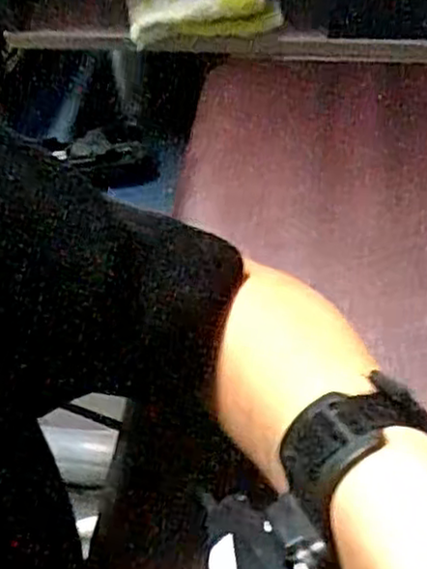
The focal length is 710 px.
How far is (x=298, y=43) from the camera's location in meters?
0.594

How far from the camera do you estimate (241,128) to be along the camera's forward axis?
2.332ft

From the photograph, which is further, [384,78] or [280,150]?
[280,150]

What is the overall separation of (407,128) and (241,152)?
6.86 inches

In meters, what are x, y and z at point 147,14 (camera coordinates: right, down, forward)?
(-0.056, -0.229, 0.585)

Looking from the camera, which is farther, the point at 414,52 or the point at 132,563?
the point at 414,52

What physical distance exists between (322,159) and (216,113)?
0.384 feet

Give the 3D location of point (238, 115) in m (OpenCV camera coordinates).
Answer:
(0.025, -0.169, 0.697)

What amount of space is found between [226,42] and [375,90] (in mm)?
140

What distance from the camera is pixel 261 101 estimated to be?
26.36 inches

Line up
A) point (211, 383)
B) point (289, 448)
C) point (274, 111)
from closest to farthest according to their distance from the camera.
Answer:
1. point (289, 448)
2. point (211, 383)
3. point (274, 111)

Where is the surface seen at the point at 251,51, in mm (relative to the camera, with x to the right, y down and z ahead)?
(34, -207, 613)

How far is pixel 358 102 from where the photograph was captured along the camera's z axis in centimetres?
63.9

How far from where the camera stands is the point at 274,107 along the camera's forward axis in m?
0.670

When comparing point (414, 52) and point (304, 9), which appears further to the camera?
point (304, 9)

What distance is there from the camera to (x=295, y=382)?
0.327 m

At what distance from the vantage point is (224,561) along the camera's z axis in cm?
26.4

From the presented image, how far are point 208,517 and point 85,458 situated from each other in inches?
7.78

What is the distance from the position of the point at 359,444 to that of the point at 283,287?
0.110m

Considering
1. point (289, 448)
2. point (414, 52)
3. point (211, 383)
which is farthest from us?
point (414, 52)

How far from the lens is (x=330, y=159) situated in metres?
0.711

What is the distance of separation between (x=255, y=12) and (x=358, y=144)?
179 millimetres

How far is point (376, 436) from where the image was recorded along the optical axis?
23.6 centimetres
